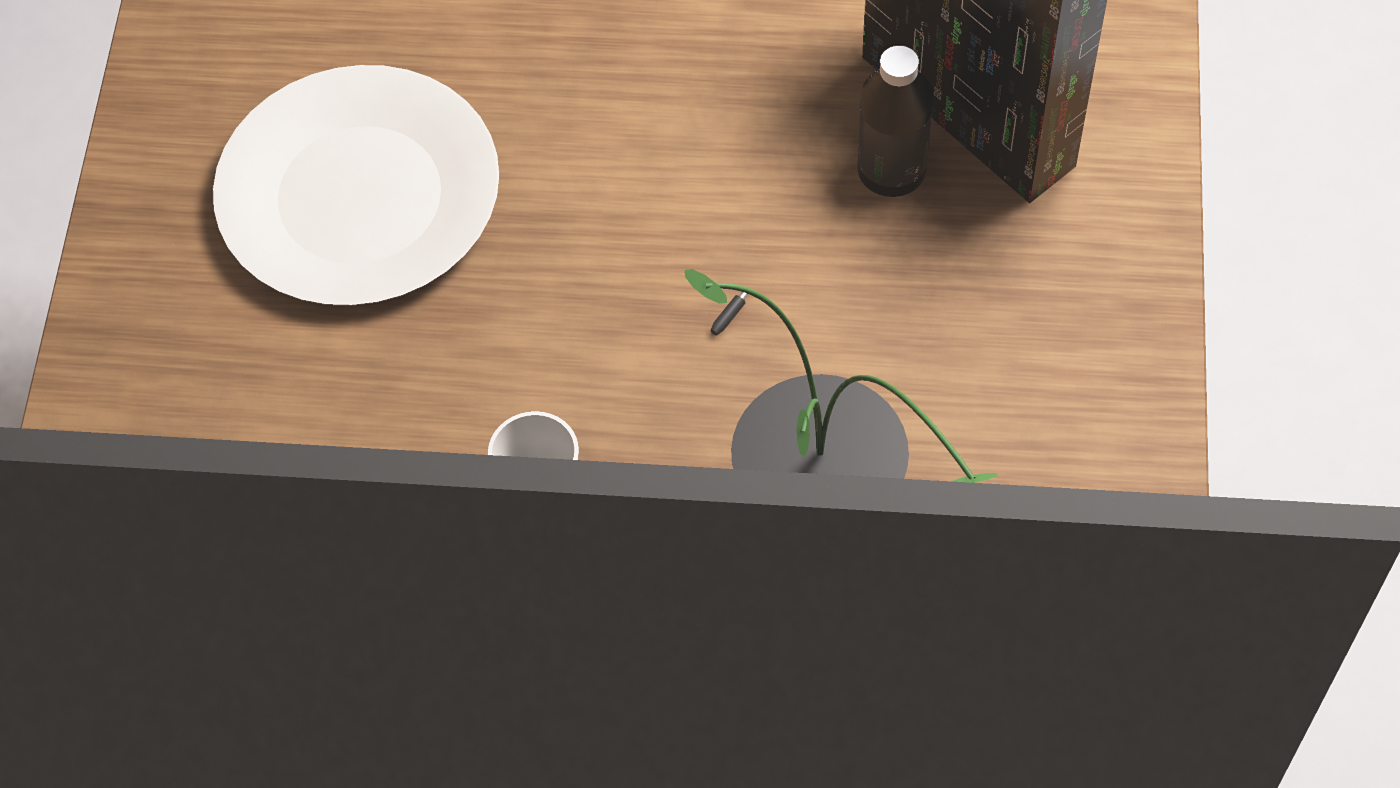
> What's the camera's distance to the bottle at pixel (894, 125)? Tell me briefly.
It's 2.00 metres away.
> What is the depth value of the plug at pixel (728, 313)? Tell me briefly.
Looks like 2.02 metres.
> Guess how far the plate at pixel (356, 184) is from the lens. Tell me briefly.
Approximately 2.10 metres.
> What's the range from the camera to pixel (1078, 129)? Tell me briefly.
Estimated at 2.04 metres.
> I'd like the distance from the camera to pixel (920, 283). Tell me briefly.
That's 2.05 metres.
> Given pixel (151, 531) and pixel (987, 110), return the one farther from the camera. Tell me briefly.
It would be pixel (987, 110).
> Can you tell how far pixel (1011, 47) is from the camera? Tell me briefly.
Roughly 1.94 metres.
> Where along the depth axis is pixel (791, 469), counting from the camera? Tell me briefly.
Approximately 1.83 metres.
